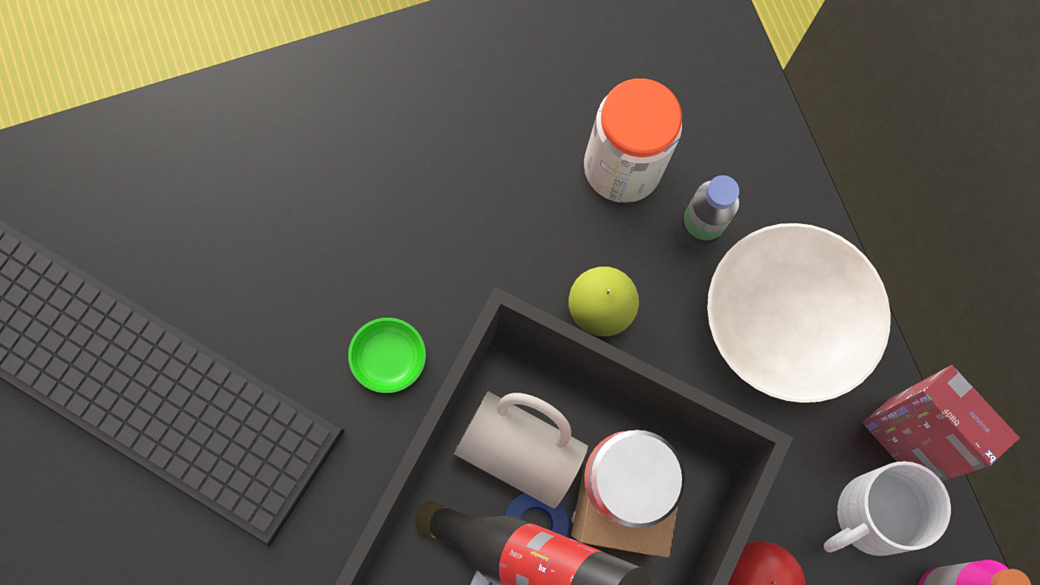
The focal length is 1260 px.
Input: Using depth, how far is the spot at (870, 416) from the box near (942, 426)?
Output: 13.9 cm
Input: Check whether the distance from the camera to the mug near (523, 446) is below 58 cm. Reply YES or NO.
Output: NO
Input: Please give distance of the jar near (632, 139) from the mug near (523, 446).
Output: 30.2 cm
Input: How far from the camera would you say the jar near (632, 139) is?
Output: 117.9 cm
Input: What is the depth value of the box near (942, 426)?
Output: 111.5 cm
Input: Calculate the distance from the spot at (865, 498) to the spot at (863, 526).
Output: 2.7 cm
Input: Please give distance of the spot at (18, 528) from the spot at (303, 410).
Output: 28.4 cm
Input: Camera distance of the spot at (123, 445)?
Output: 119.8 cm
